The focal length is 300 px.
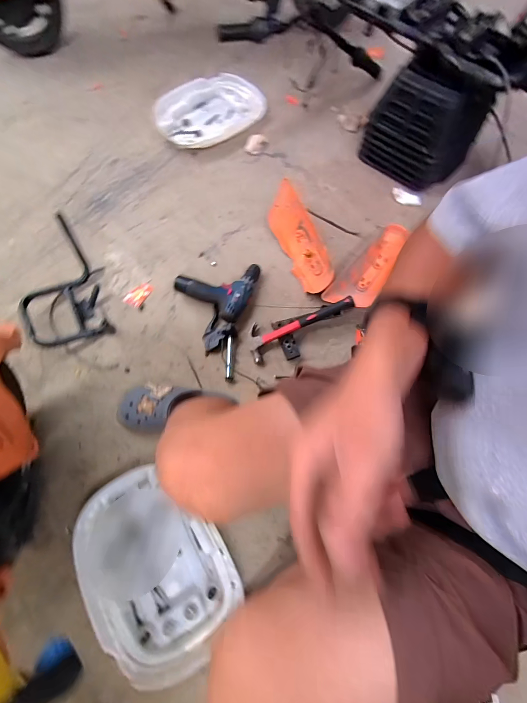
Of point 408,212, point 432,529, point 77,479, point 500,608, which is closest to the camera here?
point 500,608

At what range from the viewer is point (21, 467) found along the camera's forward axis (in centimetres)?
48.6

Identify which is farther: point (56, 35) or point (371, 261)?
point (56, 35)

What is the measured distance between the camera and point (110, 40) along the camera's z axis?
3.835 feet

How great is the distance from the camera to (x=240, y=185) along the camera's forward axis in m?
0.933

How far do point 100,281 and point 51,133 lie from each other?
2.056 ft

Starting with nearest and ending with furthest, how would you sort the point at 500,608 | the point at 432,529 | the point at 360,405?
the point at 360,405 < the point at 500,608 < the point at 432,529

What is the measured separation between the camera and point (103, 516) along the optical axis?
24.15 inches

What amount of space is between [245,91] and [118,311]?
2.862ft

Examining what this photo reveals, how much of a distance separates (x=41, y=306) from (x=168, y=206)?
1.457ft

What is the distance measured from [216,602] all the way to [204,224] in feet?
3.020

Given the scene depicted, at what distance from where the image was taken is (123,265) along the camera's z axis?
841mm

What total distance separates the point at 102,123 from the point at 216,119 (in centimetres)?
41.0

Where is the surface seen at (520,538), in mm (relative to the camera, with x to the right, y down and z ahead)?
(212, 154, 250)

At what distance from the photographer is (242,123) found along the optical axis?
0.987m

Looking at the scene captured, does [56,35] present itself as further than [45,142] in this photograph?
Yes

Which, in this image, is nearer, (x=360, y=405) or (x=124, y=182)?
(x=360, y=405)

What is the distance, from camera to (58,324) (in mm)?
767

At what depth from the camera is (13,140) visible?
101.4cm

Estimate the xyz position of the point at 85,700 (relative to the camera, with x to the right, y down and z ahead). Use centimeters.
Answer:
(-31.6, 61.8, 53.4)

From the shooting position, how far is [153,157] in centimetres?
96.6

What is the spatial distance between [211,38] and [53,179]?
0.693 m

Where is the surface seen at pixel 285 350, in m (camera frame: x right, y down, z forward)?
(0.054, -0.004, 0.750)
